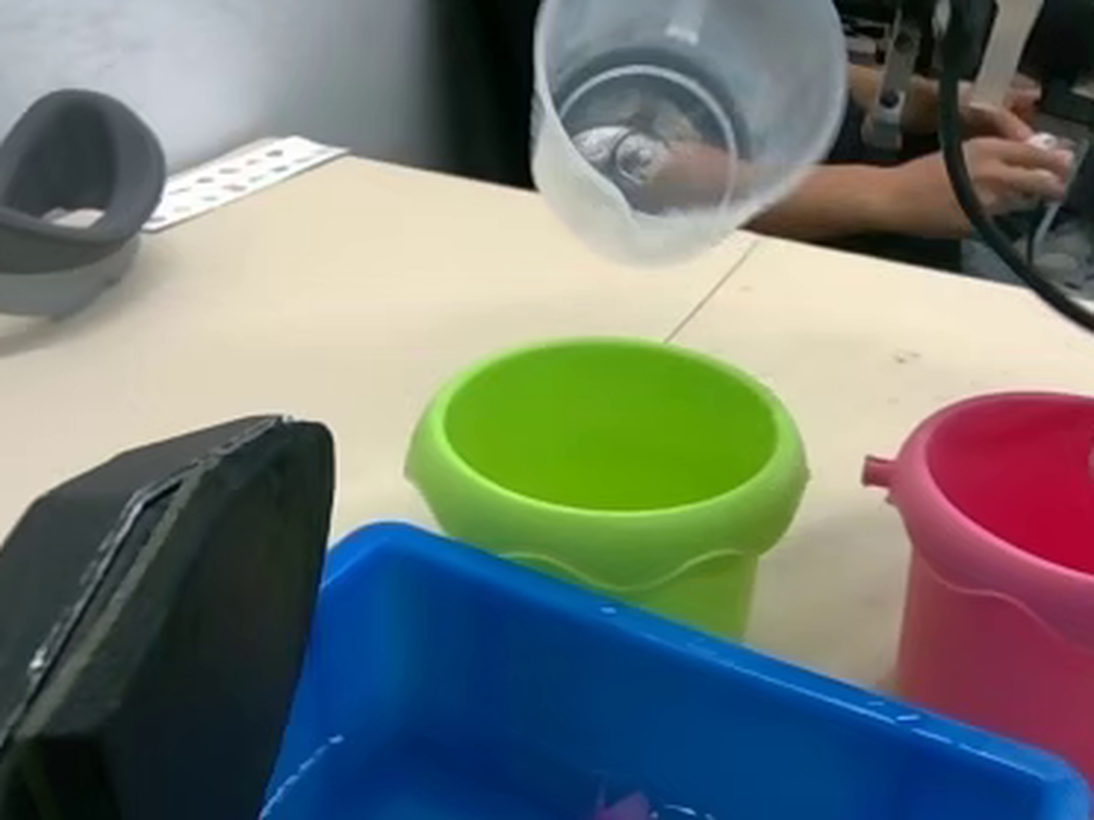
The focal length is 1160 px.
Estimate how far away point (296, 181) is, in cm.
82.7
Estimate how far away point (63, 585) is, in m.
0.065
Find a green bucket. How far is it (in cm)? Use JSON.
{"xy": [682, 511], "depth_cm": 32.7}
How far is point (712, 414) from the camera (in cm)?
41.2
